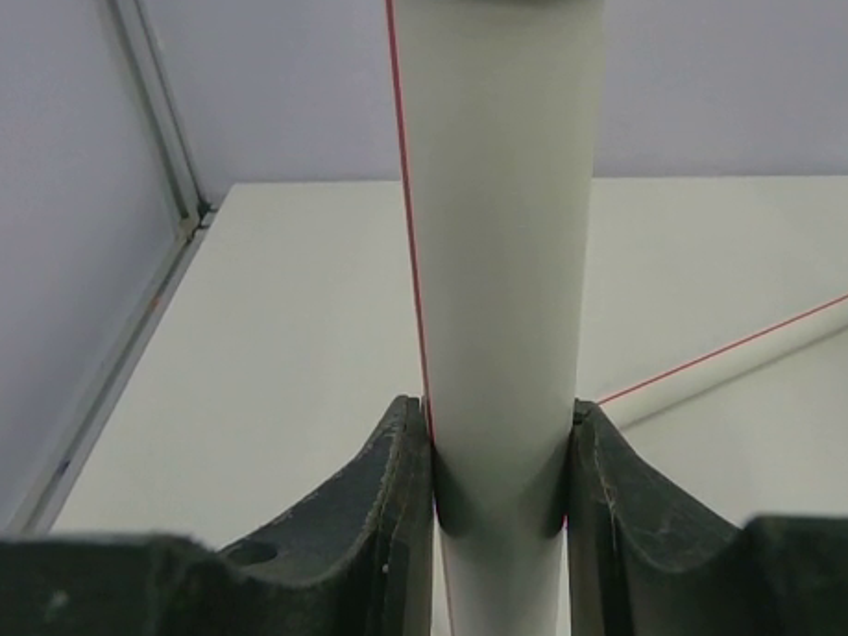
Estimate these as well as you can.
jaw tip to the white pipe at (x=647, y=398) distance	351 mm
